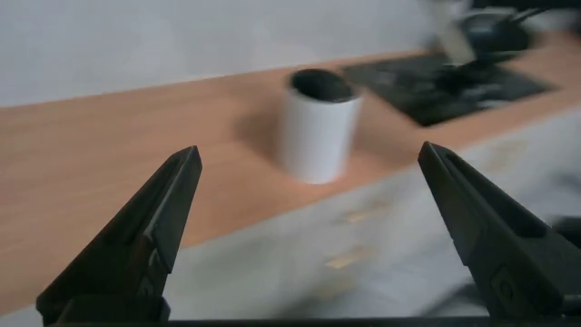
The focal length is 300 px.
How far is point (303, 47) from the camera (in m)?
1.099
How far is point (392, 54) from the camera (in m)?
1.254
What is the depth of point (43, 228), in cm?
48.7
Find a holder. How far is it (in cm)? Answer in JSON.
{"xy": [316, 127], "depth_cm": 53.7}
